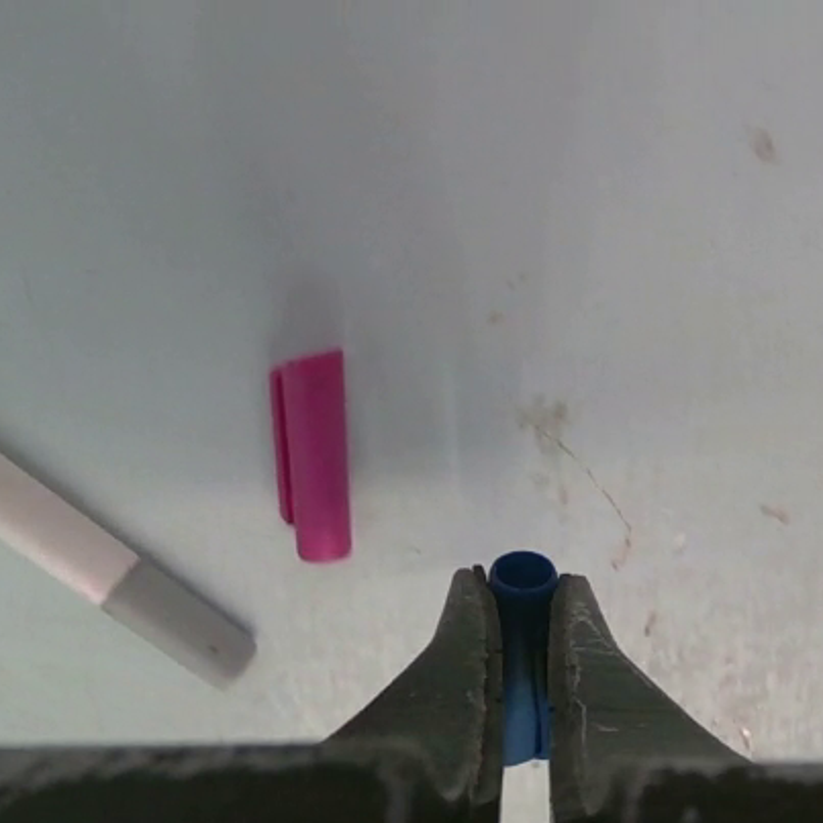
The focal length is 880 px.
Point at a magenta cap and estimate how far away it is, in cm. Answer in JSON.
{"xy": [307, 382], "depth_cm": 16.5}
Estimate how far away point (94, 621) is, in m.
0.18
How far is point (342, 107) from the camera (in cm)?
16.2
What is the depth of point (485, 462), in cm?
18.3
